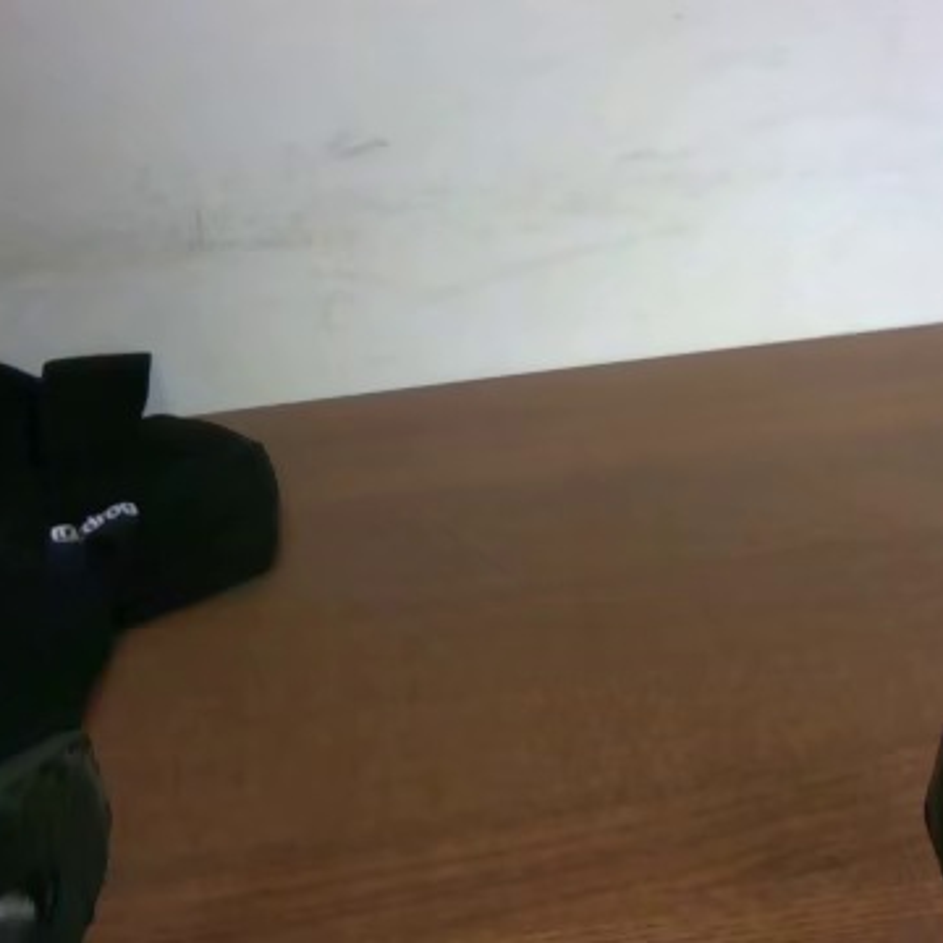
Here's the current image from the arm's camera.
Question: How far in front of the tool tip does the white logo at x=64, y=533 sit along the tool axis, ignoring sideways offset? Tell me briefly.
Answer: 322 mm or so.

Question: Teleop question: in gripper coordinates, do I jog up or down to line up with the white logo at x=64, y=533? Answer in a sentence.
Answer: It's down.

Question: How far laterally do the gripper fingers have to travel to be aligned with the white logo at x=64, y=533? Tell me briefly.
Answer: Approximately 246 mm to the left.

